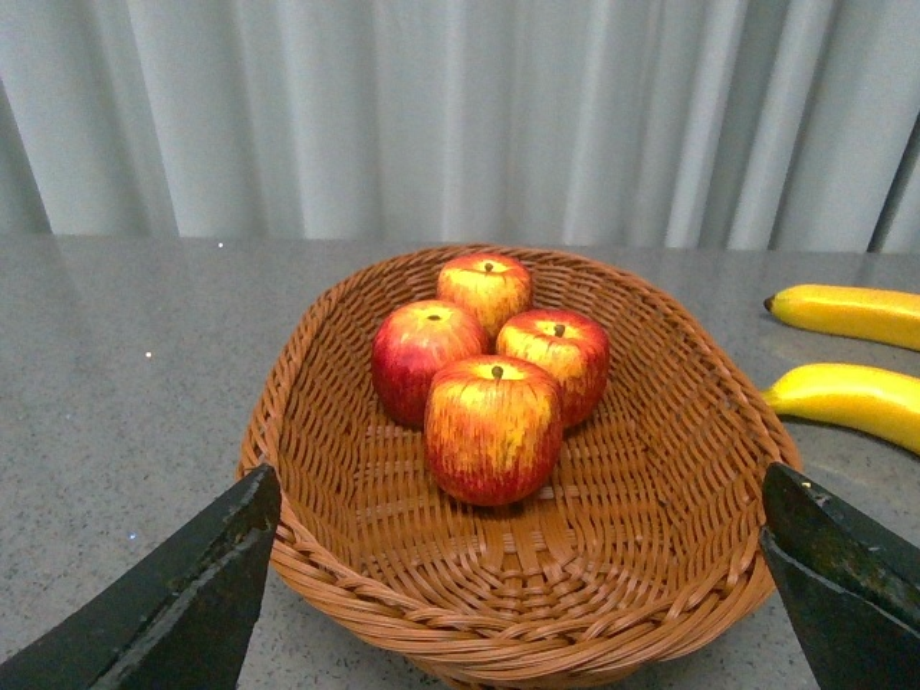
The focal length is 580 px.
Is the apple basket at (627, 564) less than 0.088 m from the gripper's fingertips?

no

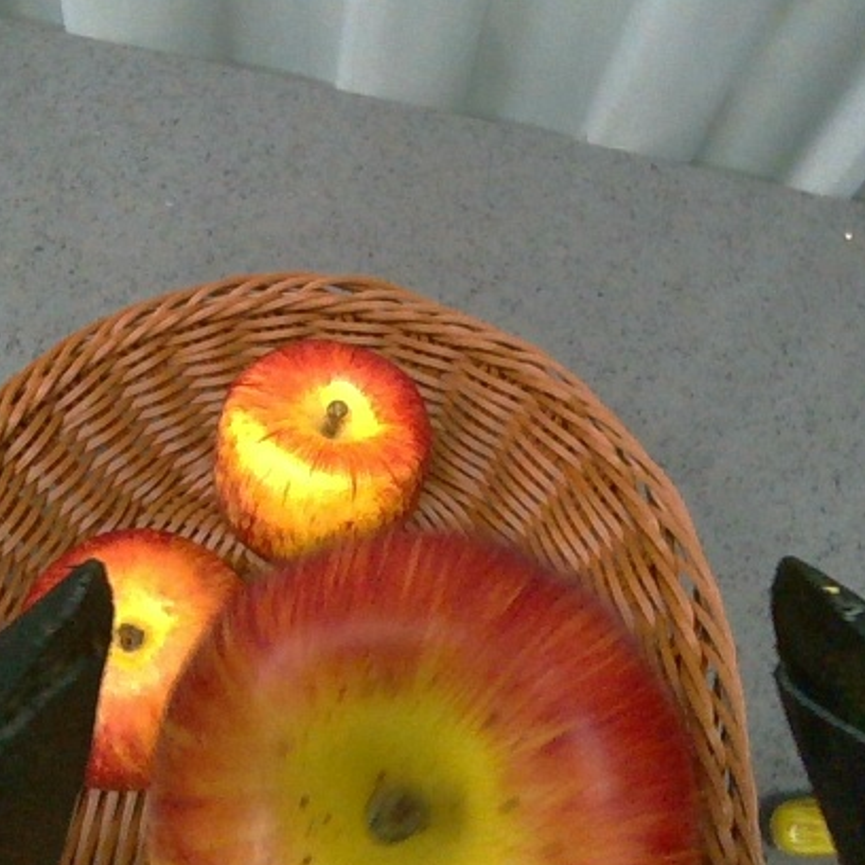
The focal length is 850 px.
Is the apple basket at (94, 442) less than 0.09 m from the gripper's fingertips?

no

